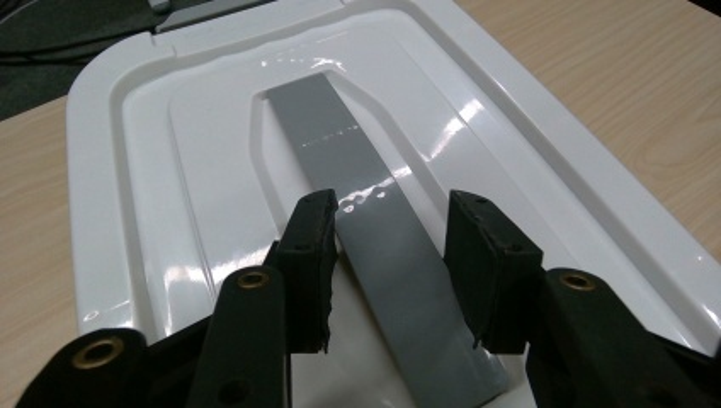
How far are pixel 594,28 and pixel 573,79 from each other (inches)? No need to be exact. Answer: Just about 3 inches.
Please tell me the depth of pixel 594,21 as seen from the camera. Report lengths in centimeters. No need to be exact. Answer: Around 37 centimeters.
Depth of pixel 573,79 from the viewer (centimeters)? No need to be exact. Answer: The camera is 33 centimeters from pixel 573,79.
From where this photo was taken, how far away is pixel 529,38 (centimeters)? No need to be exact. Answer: Maybe 36 centimeters.
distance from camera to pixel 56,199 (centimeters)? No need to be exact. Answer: The depth is 28 centimeters.
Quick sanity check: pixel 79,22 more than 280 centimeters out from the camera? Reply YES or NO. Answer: NO
